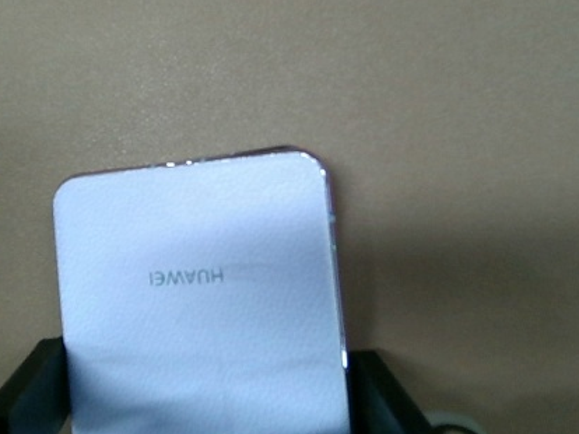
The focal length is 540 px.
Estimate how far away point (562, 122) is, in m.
0.141
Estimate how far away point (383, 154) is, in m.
0.148
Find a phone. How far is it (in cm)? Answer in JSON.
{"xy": [203, 336], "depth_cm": 13.7}
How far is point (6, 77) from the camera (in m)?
0.165
